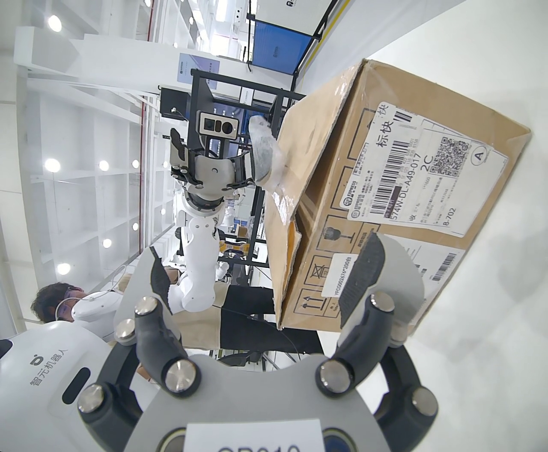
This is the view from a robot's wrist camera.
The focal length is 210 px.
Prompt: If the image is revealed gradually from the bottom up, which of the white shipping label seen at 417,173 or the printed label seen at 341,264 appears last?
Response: The white shipping label.

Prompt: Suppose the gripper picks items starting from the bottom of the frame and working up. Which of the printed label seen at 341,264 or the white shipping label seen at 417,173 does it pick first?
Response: The printed label.

